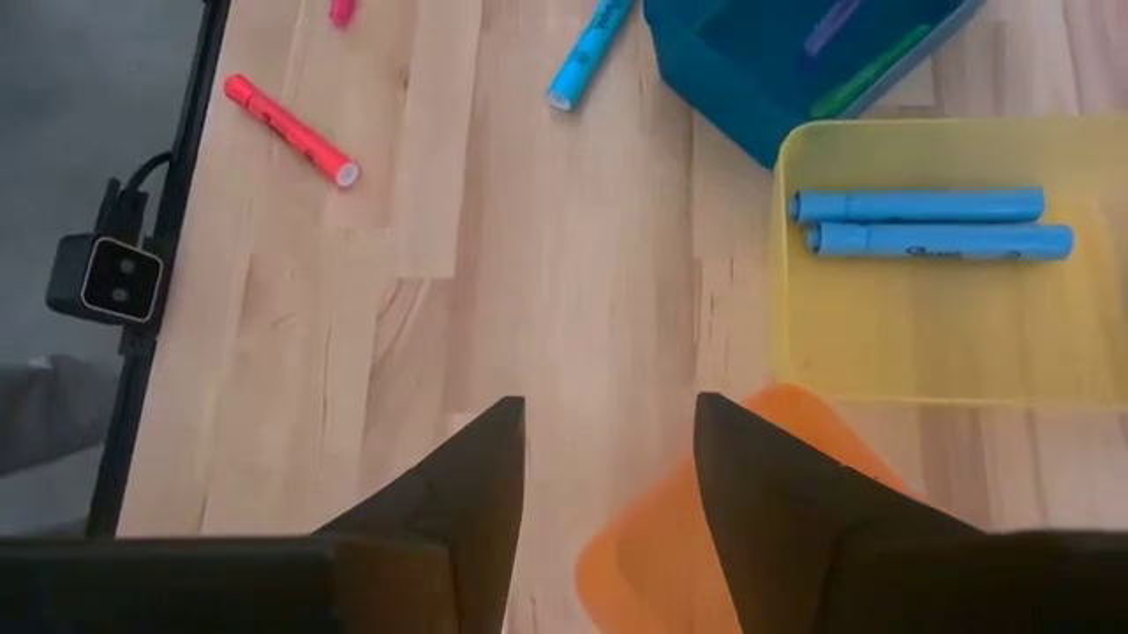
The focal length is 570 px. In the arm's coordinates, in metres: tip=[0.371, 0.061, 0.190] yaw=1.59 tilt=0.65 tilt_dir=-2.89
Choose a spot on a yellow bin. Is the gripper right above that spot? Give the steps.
Yellow bin: at (1060, 344)
Going straight down, the gripper lands at: (645, 458)
Offset right in the picture: about 0.207 m
Offset up in the picture: about 0.054 m
Picture right, in the arm's axes = (cos(yaw), sin(yaw)) = (cos(1.59), sin(1.59)) = (-0.019, 1.000)
Picture up, in the arm's axes = (-sin(yaw), cos(yaw)) = (-1.000, -0.019)
Move = offset right * picture right + offset up * picture up = 0.207 * (-0.019, 1.000) + 0.054 * (-1.000, -0.019) = (-0.058, 0.206) m
Target = tip + move = (0.371, 0.061) + (-0.058, 0.206) = (0.313, 0.267) m
Length of the move = sqrt((-0.058)^2 + 0.206^2) = 0.214 m
Lined up (within 0.02 m)? 0.214 >= 0.02, so no
